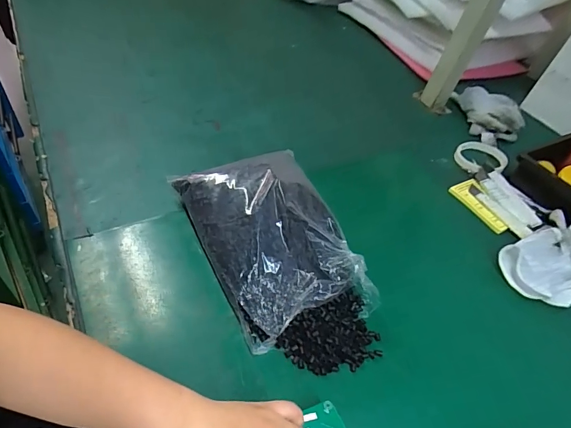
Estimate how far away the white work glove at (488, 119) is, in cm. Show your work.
Endpoints: (451, 95), (524, 126)
True span ≈ 16.3 cm
Span in pixels = √((524 − 451)² + (126 − 95)²) = 79 px
Focal length ≈ 370 px
Depth = focal length × true span / span in pixels = 370 × 16.3 / 79 = 76.3 cm
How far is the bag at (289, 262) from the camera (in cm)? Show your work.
Endpoints: (247, 158), (351, 372)
True span ≈ 31.9 cm
Span in pixels = √((351 − 247)² + (372 − 158)²) = 238 px
Depth = focal length × true span / span in pixels = 370 × 31.9 / 238 = 49.6 cm
